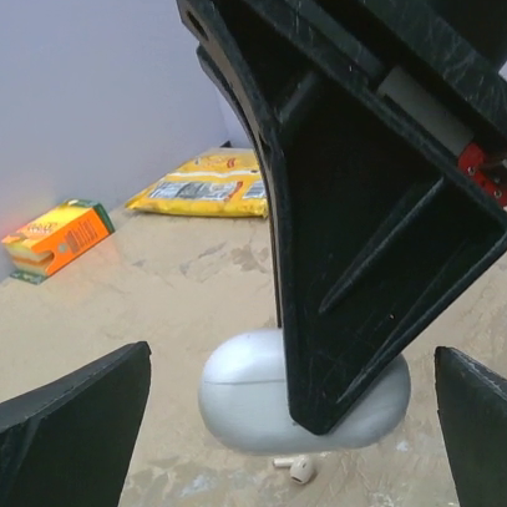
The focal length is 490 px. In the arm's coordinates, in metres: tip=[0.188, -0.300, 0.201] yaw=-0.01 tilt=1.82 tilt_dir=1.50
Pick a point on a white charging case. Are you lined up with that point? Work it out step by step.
White charging case: pixel (243, 380)
Where the gripper would land, going straight down: (290, 364)
Gap right in the image ≈ -0.013 m
Gap up in the image ≈ -0.007 m
Image right, in the arm's axes = (cos(yaw), sin(yaw)) = (cos(-0.01), sin(-0.01)) = (1.000, -0.010)
Image up, in the arm's axes = (-sin(yaw), cos(yaw)) = (0.010, 1.000)
Move = gap right × image right + gap up × image up = -0.013 × (1.000, -0.010) + (-0.007) × (0.010, 1.000) = (-0.013, -0.007) m
Target = tip + move = (0.188, -0.300) + (-0.013, -0.007) = (0.175, -0.307) m
Length of the move = √((-0.013)² + (-0.007)²) = 0.015 m
Lined up (within 0.02 m)? 0.015 < 0.02, so yes
